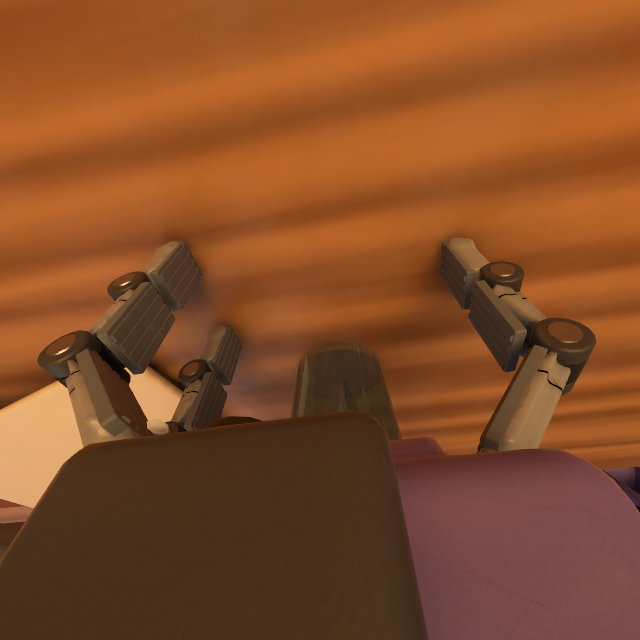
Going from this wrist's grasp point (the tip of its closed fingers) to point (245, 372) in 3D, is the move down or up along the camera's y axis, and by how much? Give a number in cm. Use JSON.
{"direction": "down", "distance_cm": 5.4}

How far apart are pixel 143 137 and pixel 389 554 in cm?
14.8

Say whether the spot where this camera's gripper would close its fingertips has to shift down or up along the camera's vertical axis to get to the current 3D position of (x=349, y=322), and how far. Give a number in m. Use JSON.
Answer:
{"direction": "down", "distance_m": 0.019}

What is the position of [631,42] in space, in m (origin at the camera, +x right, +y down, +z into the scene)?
(0.103, -0.092, 0.098)

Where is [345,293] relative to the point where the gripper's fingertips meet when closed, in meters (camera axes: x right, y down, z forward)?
(0.012, 0.003, 0.009)

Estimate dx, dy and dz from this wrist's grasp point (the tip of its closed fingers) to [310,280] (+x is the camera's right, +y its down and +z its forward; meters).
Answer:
(-0.007, -0.003, 0.003)

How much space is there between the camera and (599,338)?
0.185 meters

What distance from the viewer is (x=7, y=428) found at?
0.204m

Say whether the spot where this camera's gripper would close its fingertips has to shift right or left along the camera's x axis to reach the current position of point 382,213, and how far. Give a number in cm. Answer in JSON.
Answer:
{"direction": "right", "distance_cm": 2.6}

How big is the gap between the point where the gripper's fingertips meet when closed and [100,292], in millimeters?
121

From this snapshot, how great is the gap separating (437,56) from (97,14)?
4.34 inches

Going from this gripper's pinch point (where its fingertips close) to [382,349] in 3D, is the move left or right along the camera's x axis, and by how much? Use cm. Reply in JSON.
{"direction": "right", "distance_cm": 3.8}

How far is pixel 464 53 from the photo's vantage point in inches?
3.93

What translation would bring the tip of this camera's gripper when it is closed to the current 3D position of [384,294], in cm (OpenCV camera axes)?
(3.3, 0.4, 0.9)

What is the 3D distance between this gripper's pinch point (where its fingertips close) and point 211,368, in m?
0.073

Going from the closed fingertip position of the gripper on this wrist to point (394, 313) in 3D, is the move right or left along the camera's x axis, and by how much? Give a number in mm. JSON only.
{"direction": "right", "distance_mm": 41}

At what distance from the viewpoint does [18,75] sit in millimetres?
103

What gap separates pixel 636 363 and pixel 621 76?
184 millimetres

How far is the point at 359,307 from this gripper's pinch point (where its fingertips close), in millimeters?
28

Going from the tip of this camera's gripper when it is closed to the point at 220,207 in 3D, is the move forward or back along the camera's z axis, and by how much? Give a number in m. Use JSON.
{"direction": "back", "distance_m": 0.021}
